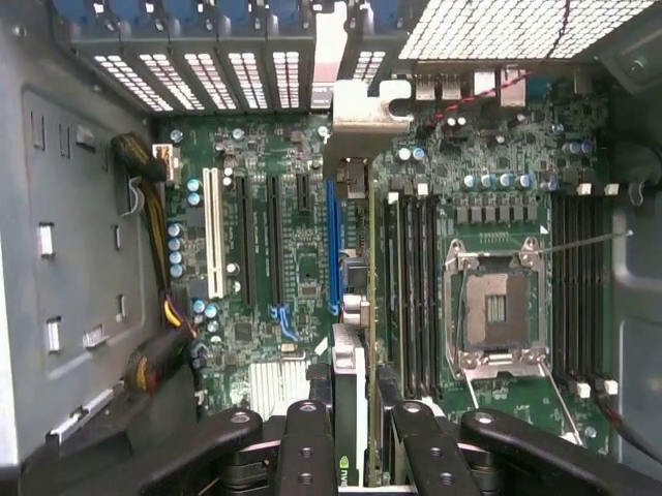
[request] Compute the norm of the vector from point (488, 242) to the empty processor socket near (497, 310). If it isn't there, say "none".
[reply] 5.0 cm.
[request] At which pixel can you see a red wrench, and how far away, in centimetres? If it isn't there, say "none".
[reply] none
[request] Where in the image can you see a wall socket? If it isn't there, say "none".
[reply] none
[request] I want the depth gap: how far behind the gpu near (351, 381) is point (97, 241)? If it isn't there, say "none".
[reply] 6.8 cm.
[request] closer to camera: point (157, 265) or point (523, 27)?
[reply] Point (523, 27).
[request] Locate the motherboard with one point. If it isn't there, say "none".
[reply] (299, 237)
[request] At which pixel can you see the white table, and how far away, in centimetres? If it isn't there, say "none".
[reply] none
